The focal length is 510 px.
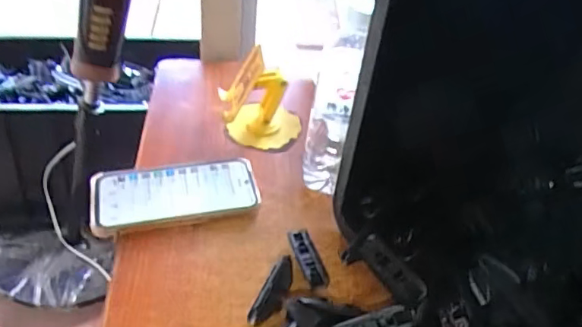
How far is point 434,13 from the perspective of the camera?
48.1 cm

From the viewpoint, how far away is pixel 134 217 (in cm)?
51.2

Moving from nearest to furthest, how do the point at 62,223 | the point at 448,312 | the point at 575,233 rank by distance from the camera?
the point at 448,312, the point at 575,233, the point at 62,223

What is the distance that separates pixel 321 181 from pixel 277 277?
0.135m

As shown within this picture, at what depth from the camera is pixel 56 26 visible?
1.166 meters

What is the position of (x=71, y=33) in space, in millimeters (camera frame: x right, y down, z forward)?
(-496, -293, 1162)

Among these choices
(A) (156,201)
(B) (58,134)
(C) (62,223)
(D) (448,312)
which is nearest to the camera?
(D) (448,312)

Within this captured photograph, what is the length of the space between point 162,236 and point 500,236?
326mm

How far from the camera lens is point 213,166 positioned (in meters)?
0.569

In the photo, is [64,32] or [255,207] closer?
[255,207]

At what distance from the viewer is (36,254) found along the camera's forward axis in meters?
1.108

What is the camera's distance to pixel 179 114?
2.152 feet

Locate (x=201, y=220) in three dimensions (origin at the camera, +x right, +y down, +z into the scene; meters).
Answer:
(-0.091, 0.057, 0.521)

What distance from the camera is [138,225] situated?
0.506 metres

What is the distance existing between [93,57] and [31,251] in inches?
21.63

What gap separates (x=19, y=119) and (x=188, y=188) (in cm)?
65.2

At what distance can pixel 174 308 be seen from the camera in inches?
17.80

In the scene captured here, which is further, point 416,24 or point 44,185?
point 44,185

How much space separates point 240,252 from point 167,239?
7.3 centimetres

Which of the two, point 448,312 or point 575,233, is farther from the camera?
point 575,233

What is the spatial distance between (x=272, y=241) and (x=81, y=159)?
666 millimetres

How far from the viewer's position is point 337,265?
0.499 metres

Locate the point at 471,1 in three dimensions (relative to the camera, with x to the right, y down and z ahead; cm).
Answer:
(16.8, -15.1, 48.0)
